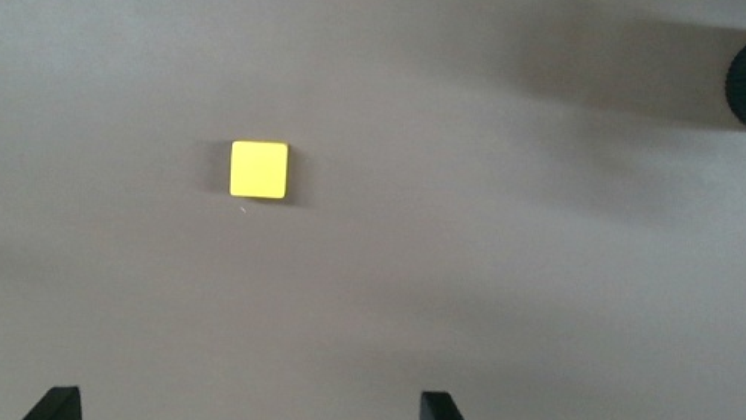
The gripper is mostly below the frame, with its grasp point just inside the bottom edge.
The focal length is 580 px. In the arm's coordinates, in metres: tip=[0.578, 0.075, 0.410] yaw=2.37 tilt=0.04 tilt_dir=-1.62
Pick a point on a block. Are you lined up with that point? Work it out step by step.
Block: at (259, 169)
Where the gripper would land: (289, 219)
Offset right in the picture ≈ -0.024 m
Offset up in the picture ≈ 0.052 m
Picture right, in the arm's axes = (cos(yaw), sin(yaw)) = (cos(2.37), sin(2.37)) = (-0.717, 0.697)
Picture up, in the arm's axes = (-sin(yaw), cos(yaw)) = (-0.697, -0.717)
Move = offset right × picture right + offset up × picture up = -0.024 × (-0.717, 0.697) + 0.052 × (-0.697, -0.717) = (-0.019, -0.054) m
New position = tip + move = (0.578, 0.075) + (-0.019, -0.054) = (0.559, 0.021) m
Length of the move = √((-0.019)² + (-0.054)²) = 0.057 m
Lined up (within 0.02 m)? 0.057 ≥ 0.02, so no
